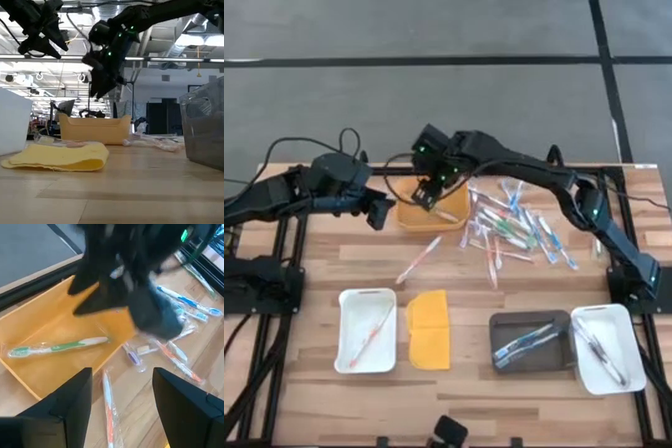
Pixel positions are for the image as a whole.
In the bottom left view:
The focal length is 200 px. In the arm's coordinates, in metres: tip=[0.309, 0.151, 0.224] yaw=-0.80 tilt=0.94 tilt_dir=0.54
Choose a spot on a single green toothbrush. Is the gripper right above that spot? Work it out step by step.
Single green toothbrush: at (60, 346)
Going straight down, the gripper lands at: (67, 429)
Gap right in the picture ~ -0.029 m
Gap up in the picture ~ 0.128 m
Picture right, in the arm's axes = (cos(yaw), sin(yaw)) = (cos(-0.80), sin(-0.80)) = (0.697, -0.717)
Picture up, in the arm's axes = (-sin(yaw), cos(yaw)) = (0.717, 0.697)
Move = gap right * picture right + gap up * picture up = -0.029 * (0.697, -0.717) + 0.128 * (0.717, 0.697) = (0.072, 0.110) m
New position = tip + move = (0.309, 0.151) + (0.072, 0.110) = (0.381, 0.261) m
Length of the move = sqrt(0.072**2 + 0.110**2) = 0.131 m
Lined up (within 0.02 m)? 0.131 >= 0.02, so no
